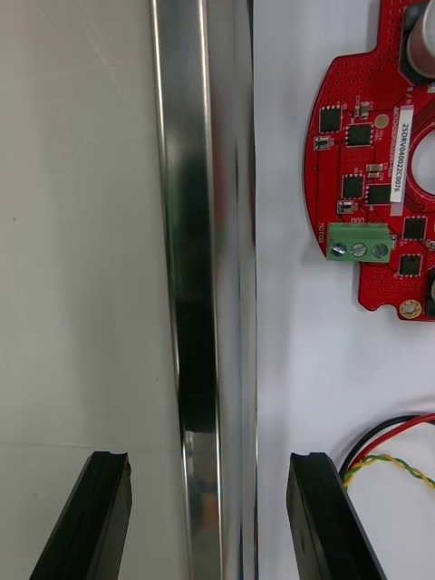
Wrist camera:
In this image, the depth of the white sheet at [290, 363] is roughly 0.120 metres.
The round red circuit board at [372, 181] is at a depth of 0.098 metres.
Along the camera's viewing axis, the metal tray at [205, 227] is 0.079 metres out.
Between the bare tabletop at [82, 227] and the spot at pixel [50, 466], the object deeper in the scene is the spot at pixel [50, 466].
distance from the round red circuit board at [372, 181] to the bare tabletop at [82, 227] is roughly 0.088 metres
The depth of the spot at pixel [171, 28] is 0.068 metres.
